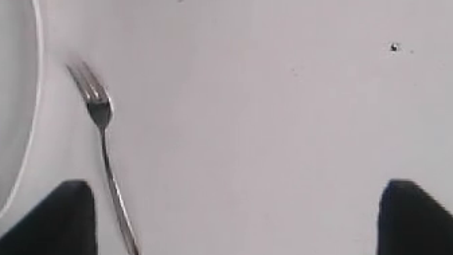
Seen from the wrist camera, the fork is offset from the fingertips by 0.10 m to the left.
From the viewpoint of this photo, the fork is 0.47 m away.
